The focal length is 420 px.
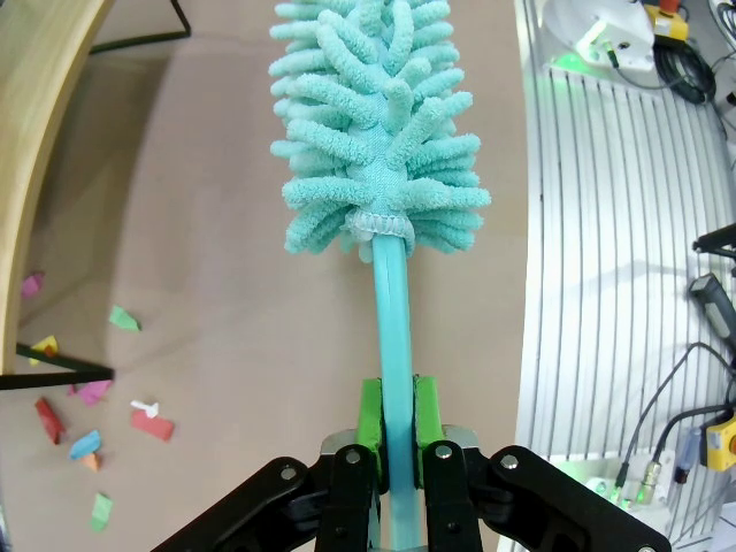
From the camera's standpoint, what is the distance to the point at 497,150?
0.396m

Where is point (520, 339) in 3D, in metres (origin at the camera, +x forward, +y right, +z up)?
(0.371, 0.140, -0.053)

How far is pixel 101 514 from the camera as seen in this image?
1.107 feet

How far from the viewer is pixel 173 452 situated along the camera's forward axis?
0.351 metres

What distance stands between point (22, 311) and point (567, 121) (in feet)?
2.597

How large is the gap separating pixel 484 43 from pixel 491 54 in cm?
1.8

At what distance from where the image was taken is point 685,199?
54.5 centimetres

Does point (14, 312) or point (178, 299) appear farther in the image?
point (178, 299)

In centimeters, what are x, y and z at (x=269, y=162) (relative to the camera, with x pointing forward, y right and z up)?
(39.1, -9.9, 11.8)

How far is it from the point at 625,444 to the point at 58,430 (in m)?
0.722

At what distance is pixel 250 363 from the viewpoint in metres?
0.365

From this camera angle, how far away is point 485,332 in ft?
1.219

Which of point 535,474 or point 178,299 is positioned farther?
point 178,299

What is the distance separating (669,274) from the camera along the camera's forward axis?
526 mm

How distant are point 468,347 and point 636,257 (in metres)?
0.357

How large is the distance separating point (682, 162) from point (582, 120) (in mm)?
211

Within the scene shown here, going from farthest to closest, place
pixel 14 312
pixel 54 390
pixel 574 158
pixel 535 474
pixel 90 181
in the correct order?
1. pixel 574 158
2. pixel 90 181
3. pixel 54 390
4. pixel 14 312
5. pixel 535 474

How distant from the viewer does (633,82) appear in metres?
0.559

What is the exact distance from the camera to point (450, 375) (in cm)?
36.6

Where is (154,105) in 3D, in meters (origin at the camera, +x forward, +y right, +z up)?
(0.400, -0.245, 0.201)

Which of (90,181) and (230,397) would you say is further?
(90,181)

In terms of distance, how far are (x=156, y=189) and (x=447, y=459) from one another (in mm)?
400

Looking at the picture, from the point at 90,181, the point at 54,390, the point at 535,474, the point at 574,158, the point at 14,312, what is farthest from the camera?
the point at 574,158
